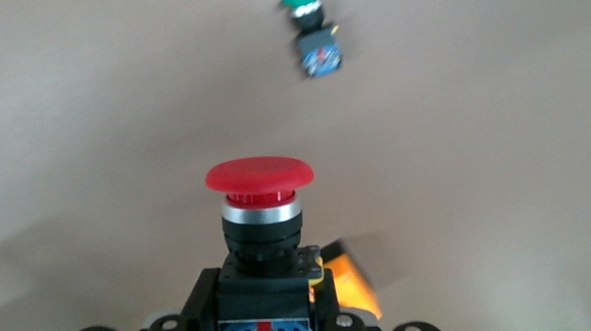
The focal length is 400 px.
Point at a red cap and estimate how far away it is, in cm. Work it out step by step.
Location: (252, 181)
Endpoints: (205, 182), (308, 182)
Size in the image = 308 − 205 = 103 px
True size ≈ 3.9 cm
Distance = focal length × true size ÷ size in the image = 400 × 3.9 ÷ 103 = 15.1 cm
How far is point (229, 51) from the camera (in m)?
0.391
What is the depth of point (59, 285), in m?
0.497
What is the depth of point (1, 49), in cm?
38.7
